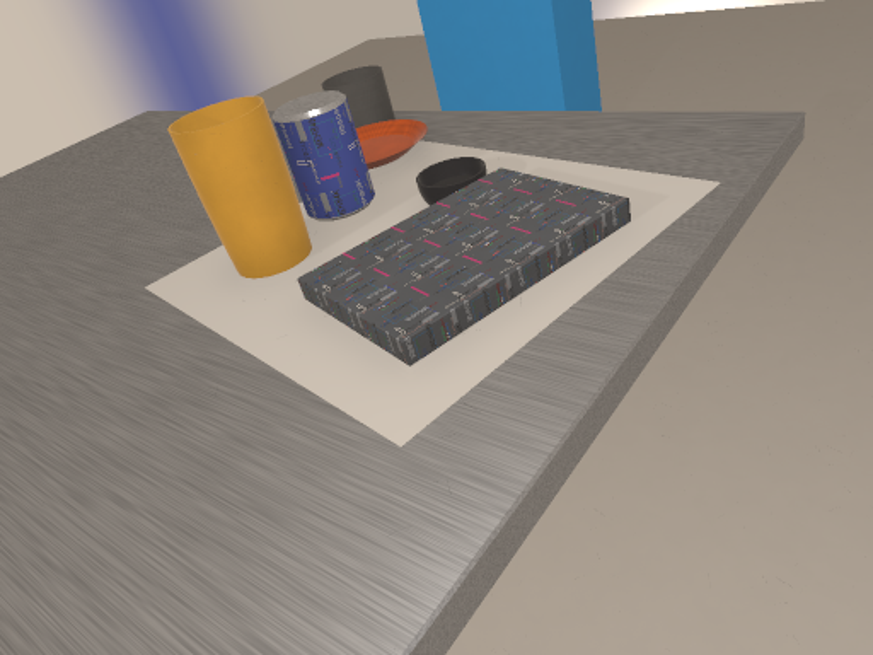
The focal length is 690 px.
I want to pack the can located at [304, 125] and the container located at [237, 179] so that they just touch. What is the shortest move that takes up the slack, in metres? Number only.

0.03

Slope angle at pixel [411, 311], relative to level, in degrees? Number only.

0

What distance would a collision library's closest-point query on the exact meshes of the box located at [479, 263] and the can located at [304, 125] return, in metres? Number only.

0.10

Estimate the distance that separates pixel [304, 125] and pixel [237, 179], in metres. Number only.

0.10

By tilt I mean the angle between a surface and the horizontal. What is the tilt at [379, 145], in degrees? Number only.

1

